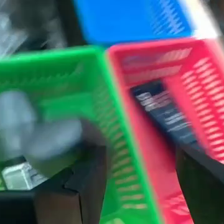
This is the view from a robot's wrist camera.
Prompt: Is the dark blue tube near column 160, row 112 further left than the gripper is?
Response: no

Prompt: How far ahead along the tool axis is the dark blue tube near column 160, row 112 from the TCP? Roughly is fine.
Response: That'd be 4 inches.

